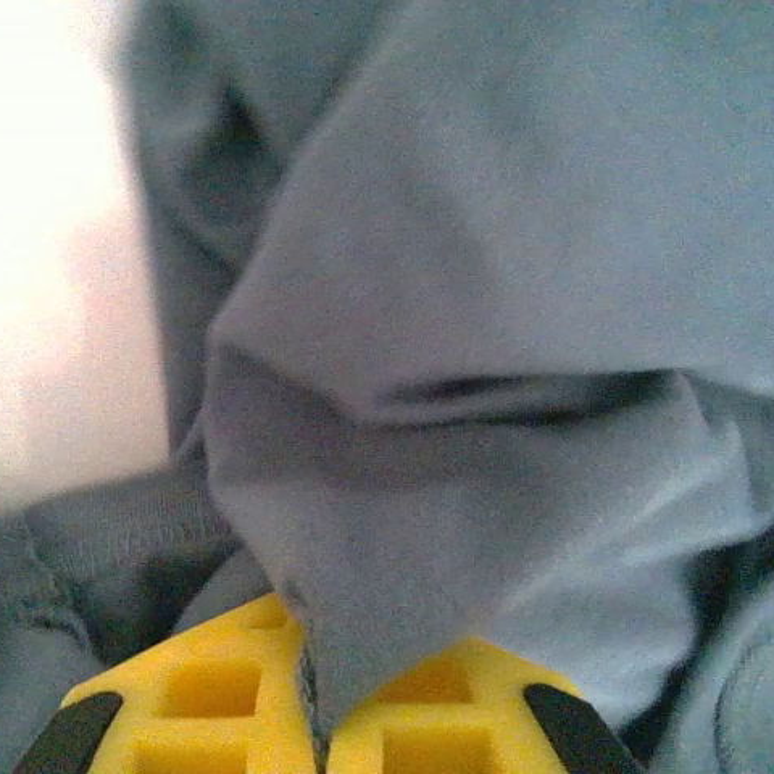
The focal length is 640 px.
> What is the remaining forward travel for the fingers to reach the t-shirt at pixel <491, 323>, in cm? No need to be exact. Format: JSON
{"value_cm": 2}
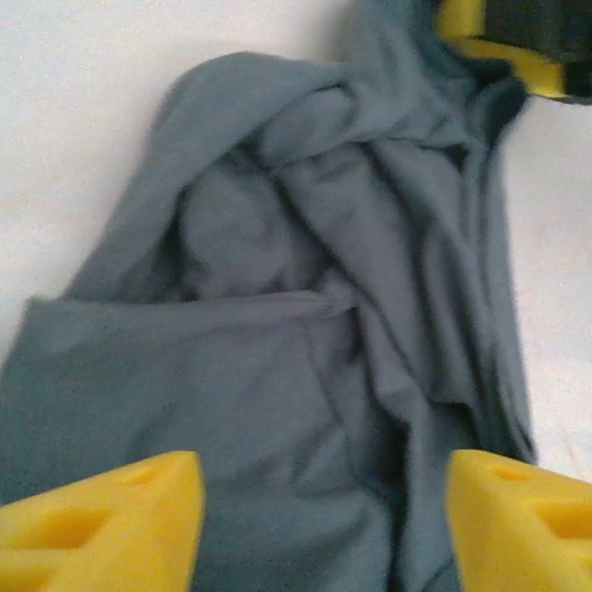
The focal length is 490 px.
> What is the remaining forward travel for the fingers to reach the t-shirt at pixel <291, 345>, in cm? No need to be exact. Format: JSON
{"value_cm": 9}
